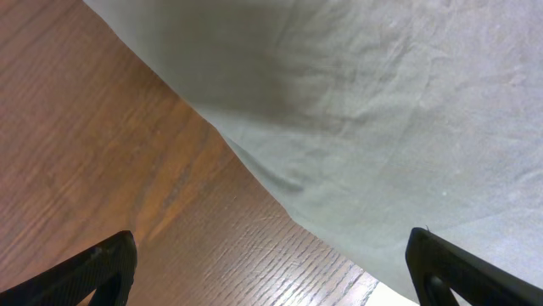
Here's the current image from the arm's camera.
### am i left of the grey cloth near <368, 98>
Yes.

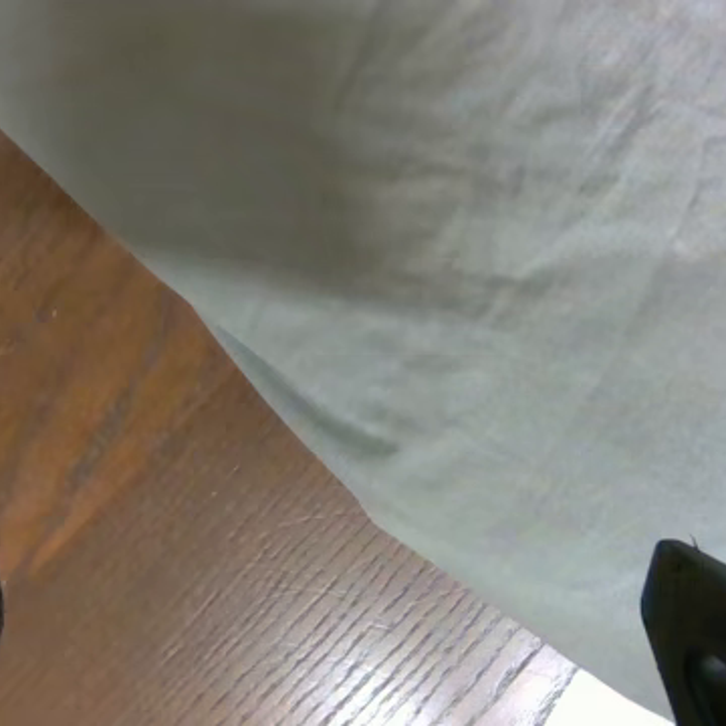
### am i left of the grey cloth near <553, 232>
Yes.

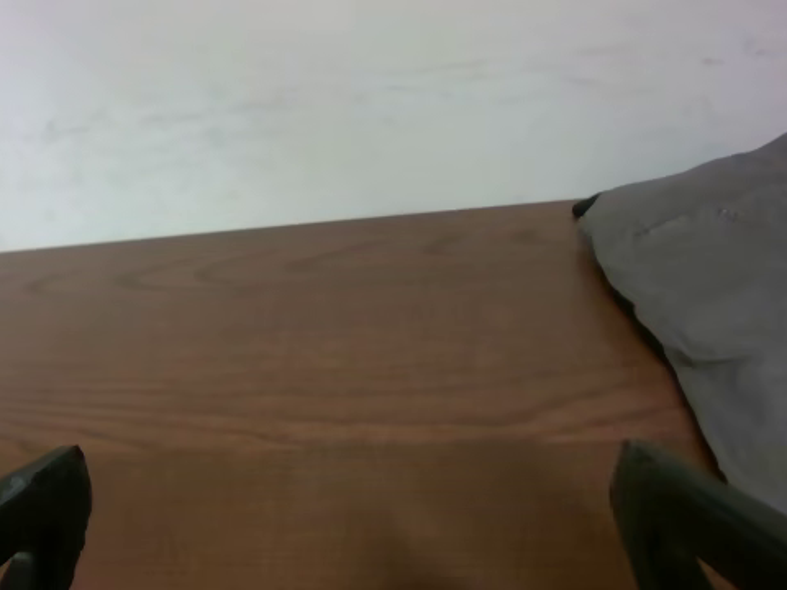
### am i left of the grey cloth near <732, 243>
Yes.

